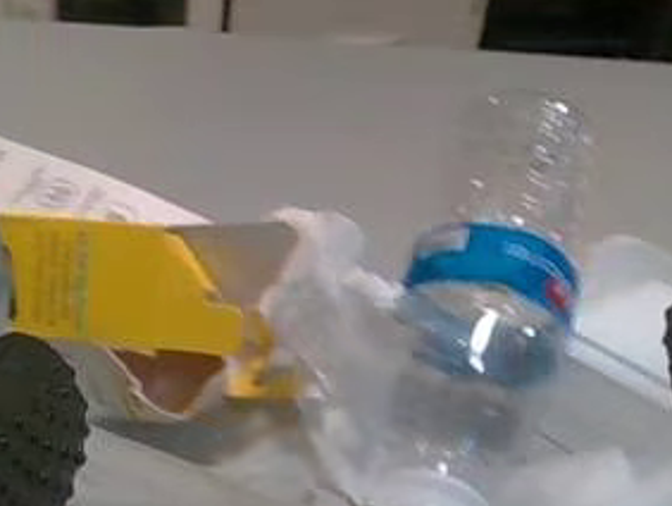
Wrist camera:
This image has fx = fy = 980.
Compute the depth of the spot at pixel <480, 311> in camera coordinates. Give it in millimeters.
281 millimetres
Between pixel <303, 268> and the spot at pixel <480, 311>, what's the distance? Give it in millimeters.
55 millimetres
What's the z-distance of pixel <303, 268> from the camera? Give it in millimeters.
262 millimetres
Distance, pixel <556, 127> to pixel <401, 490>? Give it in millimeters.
135 millimetres
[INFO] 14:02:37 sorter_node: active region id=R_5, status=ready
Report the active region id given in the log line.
The active region id is R_5.
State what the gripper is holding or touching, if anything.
The gripper doesn't appear to be holding anything; its dark, bumpy fingers are spread apart at the edges of the view.
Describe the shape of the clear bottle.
Roughly cylindrical
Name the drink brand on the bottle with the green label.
The bottle's label is blue, not green.
